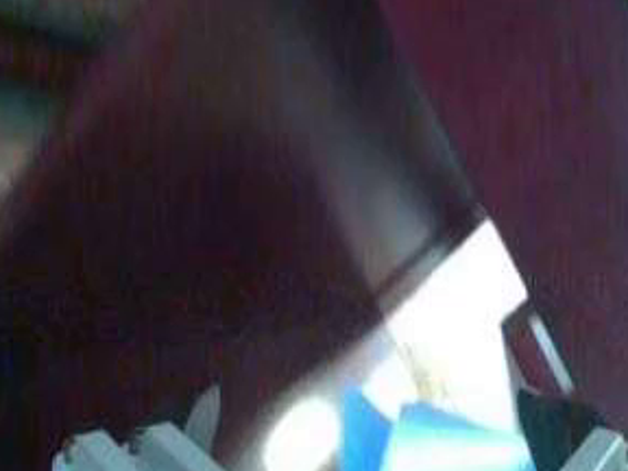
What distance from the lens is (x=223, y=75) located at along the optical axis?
0.62 m

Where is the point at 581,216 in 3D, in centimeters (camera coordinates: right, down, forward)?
(15.2, -0.8, 39.8)

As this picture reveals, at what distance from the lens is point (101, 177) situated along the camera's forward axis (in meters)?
0.64

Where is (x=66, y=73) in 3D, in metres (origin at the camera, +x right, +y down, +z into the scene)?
(-0.385, -0.191, 1.108)

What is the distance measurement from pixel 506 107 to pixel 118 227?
43.2 cm

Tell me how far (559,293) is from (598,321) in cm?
2.4

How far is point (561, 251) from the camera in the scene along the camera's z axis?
1.318 feet

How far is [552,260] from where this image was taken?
0.40m

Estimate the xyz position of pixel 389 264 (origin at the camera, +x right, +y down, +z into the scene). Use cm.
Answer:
(14.8, 4.1, 139.0)

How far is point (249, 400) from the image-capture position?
1148mm

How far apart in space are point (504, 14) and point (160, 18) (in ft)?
0.87

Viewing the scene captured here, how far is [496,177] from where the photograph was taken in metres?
0.42

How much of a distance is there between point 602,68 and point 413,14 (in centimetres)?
11.9

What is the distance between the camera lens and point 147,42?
1.822ft

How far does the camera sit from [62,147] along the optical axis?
0.59 metres

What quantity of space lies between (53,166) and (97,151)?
0.119ft

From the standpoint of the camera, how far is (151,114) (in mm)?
614
